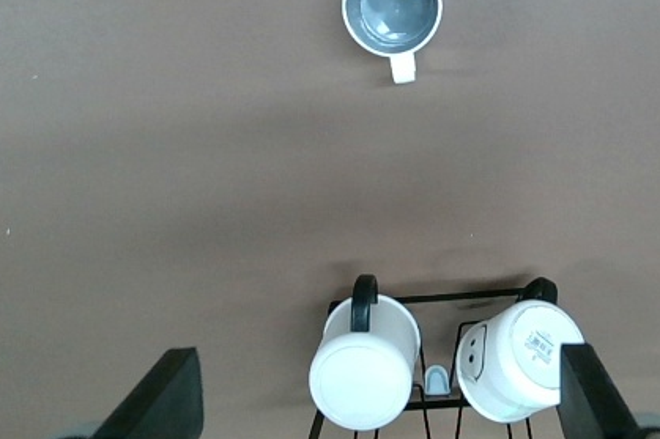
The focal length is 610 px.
Operator: what's the side-to-side gap from the fingers to the cup at pixel (366, 356)
A rough figure will do. Answer in a sentence.
Robot: The off-center distance of the cup at pixel (366, 356) from the gripper centerline is 3 centimeters to the left.
